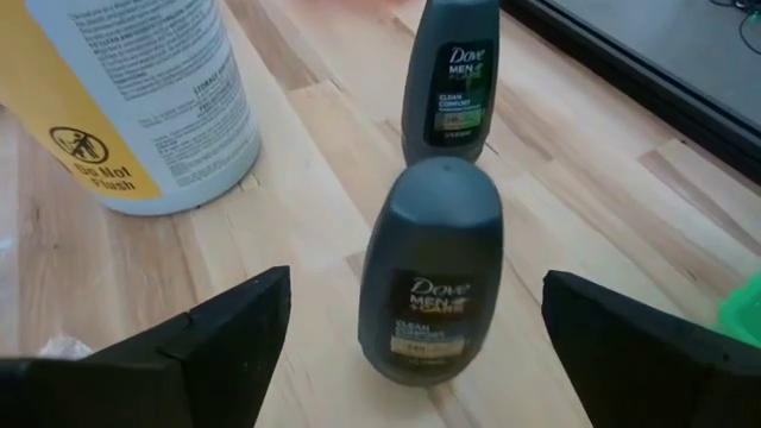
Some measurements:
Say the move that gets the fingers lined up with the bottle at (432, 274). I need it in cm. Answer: Roughly 0.3 centimeters to the right and 0.6 centimeters up.
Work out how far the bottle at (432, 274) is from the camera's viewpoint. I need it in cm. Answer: Close to 10.1 centimeters.
